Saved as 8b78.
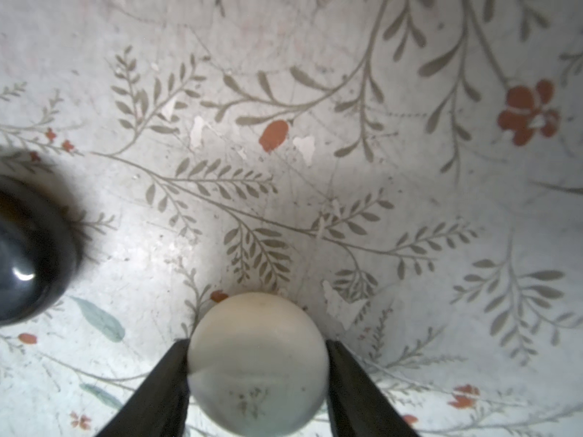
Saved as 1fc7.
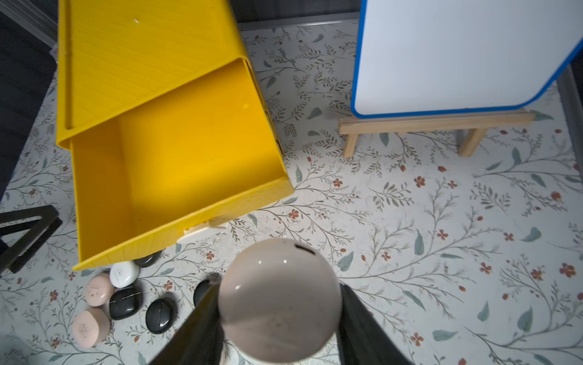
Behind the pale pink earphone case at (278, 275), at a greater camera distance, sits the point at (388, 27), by 12.6 centimetres.
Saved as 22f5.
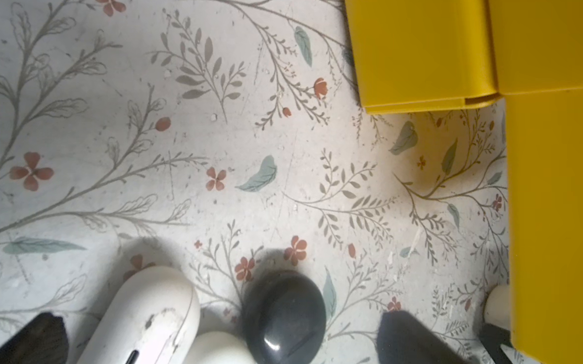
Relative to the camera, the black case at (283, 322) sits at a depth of 18.0 centimetres.
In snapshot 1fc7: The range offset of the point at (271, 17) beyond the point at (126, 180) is 24.1 centimetres.
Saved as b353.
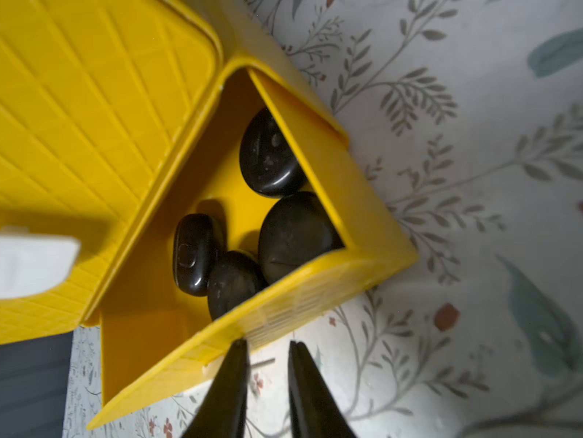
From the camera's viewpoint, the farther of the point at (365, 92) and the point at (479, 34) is the point at (365, 92).
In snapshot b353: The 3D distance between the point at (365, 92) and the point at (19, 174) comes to 13.7 centimetres.
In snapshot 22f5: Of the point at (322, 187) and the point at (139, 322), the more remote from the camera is the point at (322, 187).
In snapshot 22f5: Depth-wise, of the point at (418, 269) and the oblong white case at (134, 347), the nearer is the oblong white case at (134, 347).
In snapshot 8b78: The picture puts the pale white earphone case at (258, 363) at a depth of 8.0 centimetres.
